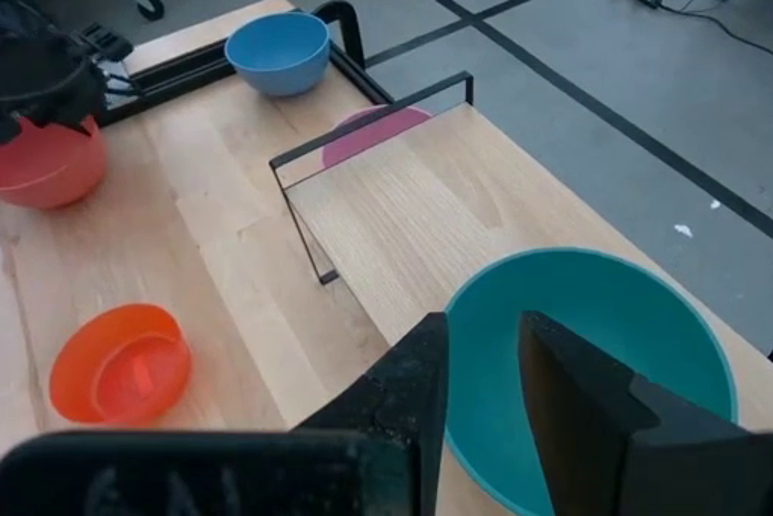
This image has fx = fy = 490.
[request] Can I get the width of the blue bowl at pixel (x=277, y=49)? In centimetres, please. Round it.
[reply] 15 centimetres.
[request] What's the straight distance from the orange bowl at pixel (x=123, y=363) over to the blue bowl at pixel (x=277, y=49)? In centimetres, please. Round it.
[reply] 50 centimetres.
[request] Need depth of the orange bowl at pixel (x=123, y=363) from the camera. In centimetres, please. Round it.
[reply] 49 centimetres.
